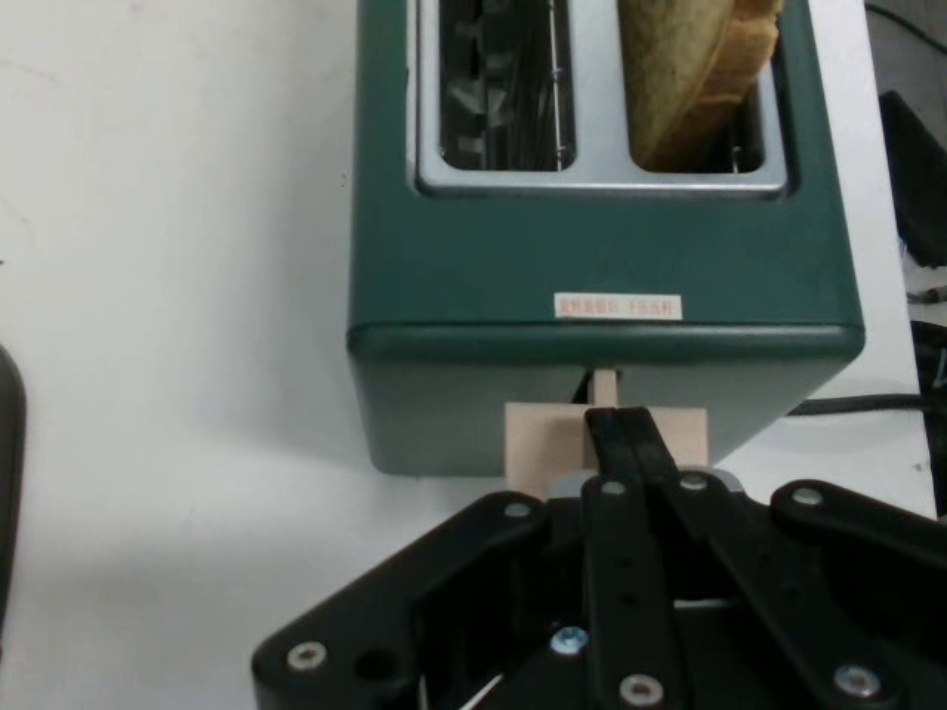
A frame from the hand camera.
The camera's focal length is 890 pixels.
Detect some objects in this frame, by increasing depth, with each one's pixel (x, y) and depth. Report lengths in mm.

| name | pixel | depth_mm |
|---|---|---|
| black plastic object | [616, 644] | 101 |
| green toaster | [511, 243] | 214 |
| bread slice | [690, 65] | 238 |
| black plastic object | [12, 395] | 343 |
| black plastic object | [918, 163] | 1030 |

